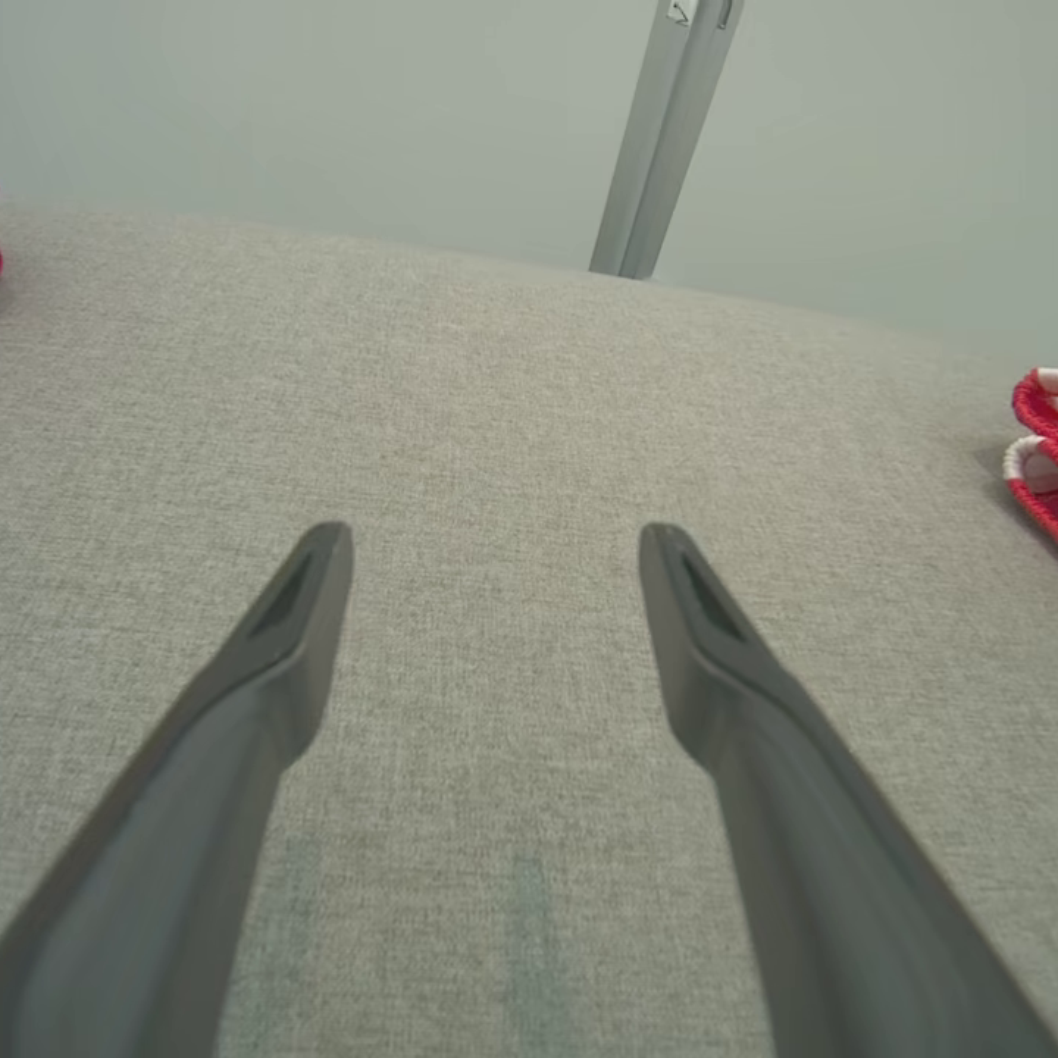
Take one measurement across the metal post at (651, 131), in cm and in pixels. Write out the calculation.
Actual span: about 7.1 cm
Edges: (626, 124), (697, 144)
Span in the image = sqrt((697 - 626)^2 + (144 - 124)^2) = 74 px
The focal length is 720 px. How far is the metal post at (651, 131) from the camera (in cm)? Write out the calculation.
Distance = focal length * actual span / span in the image = 720 * 7.1 / 74 = 69.1 cm
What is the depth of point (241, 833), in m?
0.068
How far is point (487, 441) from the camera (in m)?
0.250
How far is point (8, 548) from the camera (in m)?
0.189
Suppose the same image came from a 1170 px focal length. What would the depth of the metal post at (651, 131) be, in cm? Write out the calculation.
Distance = focal length * actual span / span in the image = 1170 * 7.1 / 74 = 112.3 cm
